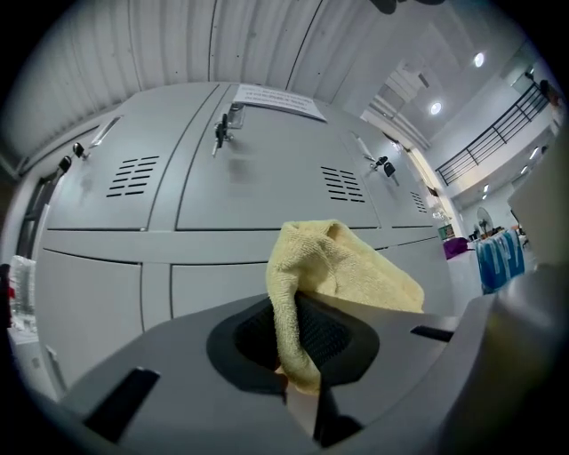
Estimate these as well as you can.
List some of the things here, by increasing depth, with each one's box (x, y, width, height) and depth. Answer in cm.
- grey metal locker: [172, 263, 95, 54], 9.1 cm
- grey metal locker: [177, 86, 201, 144], 16.2 cm
- grey metal locker: [318, 103, 115, 125], 23.0 cm

